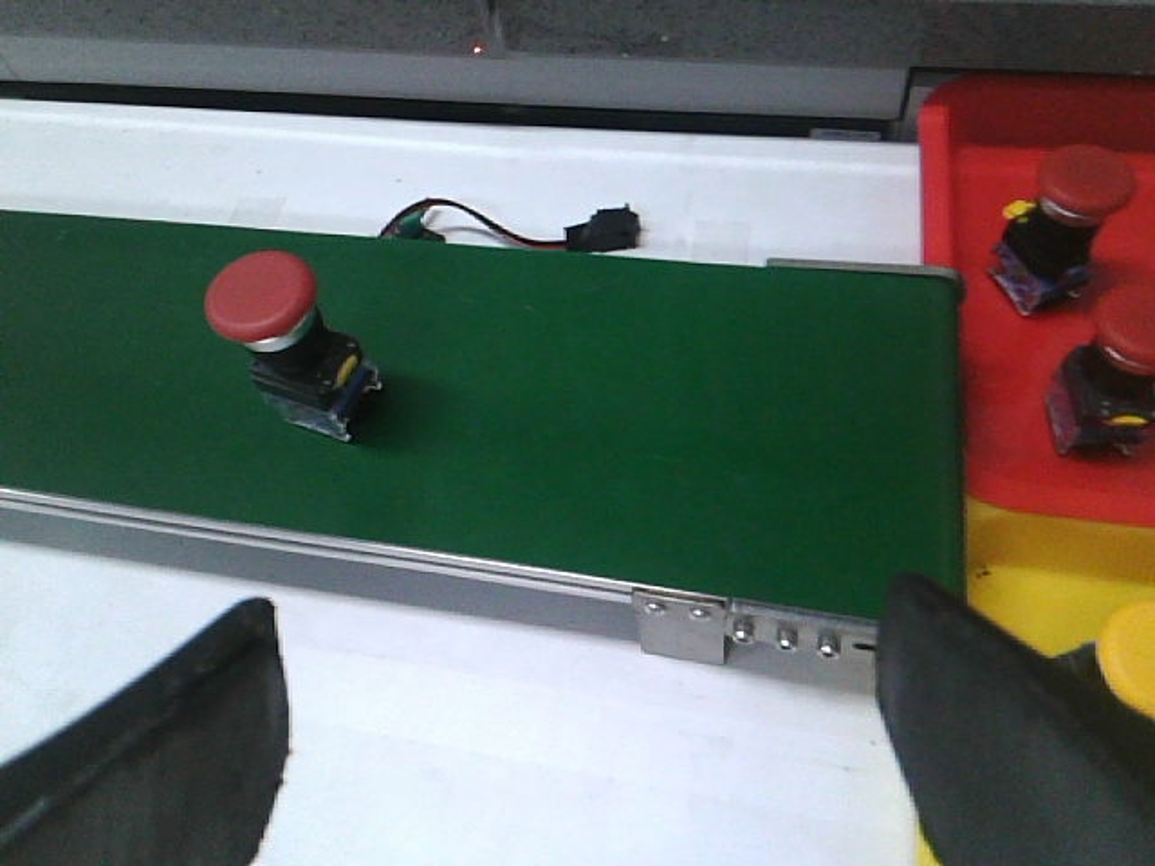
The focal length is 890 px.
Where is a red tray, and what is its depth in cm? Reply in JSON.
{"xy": [988, 127], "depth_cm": 47.9}
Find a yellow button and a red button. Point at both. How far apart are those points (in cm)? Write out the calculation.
Yellow button: at (1125, 648), depth ≈ 26.9 cm
Red button: at (258, 298), depth ≈ 29.4 cm
Offset in the image plane ≈ 29.0 cm
Depth offset = 29.4 − 26.9 = 2.5 cm
Total distance = √(offset in the image plane² + depth offset²) = √(29.0² + 2.5²) = 29.1 cm
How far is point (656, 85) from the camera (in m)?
0.513
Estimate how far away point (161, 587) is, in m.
0.411
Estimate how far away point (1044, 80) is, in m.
0.458
